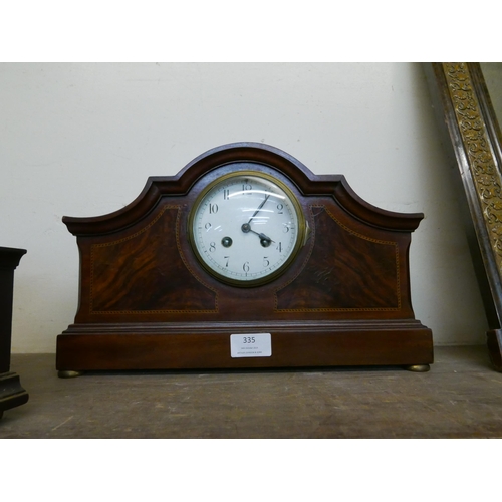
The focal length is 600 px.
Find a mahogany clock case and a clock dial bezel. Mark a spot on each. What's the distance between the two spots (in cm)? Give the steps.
Mahogany clock case: pixel (207, 311), depth ~ 54.9 cm
Clock dial bezel: pixel (298, 231), depth ~ 55.3 cm
Difference across the image ~ 11.1 cm
Depth difference = 55.3 - 54.9 = 0.4 cm
Total distance = sqrt(difference across the image**2 + depth difference**2) = sqrt(11.1**2 + 0.4**2) = 11.1 cm
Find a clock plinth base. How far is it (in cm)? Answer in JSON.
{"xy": [219, 350], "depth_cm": 53.6}
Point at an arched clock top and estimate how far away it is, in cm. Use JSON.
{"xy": [241, 157], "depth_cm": 56.4}
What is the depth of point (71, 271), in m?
0.715
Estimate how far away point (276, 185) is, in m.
0.562
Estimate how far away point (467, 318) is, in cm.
71.9
